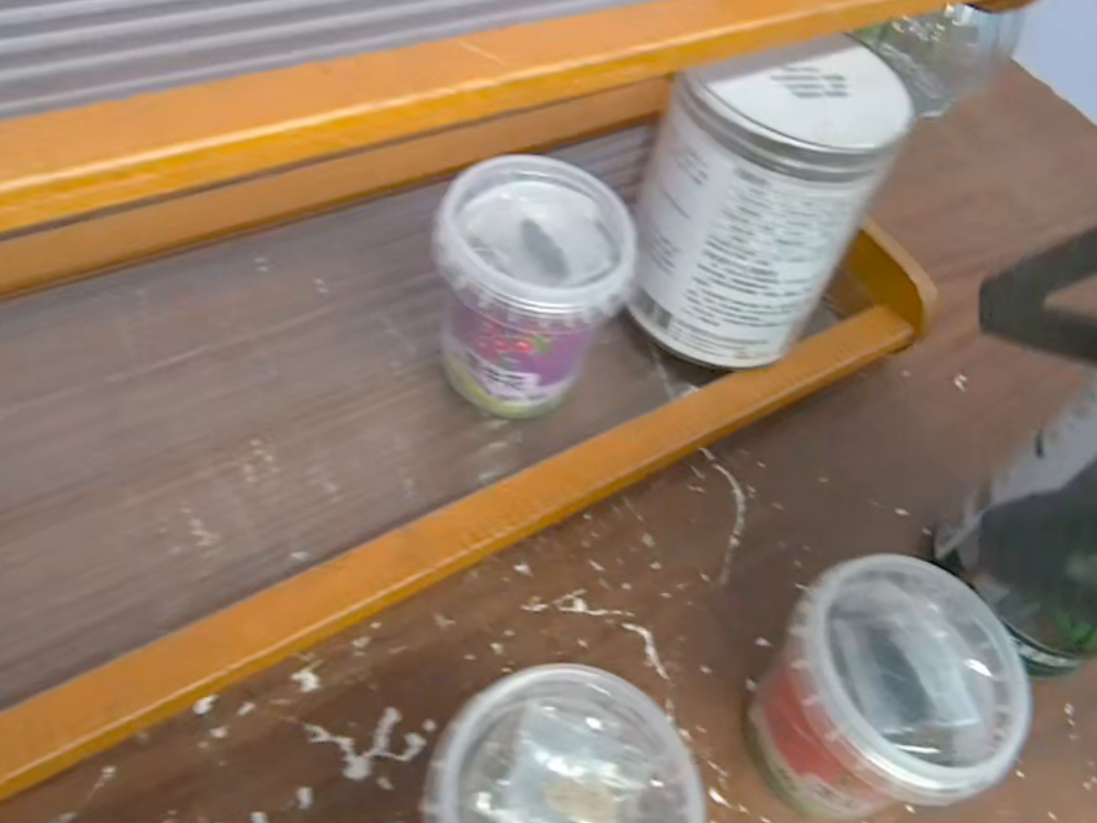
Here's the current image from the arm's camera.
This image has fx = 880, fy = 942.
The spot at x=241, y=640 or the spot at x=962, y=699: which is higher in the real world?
the spot at x=962, y=699
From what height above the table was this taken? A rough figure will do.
approx. 28 cm
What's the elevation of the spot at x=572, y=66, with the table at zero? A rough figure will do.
approx. 15 cm
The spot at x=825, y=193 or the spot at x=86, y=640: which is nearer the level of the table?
the spot at x=86, y=640
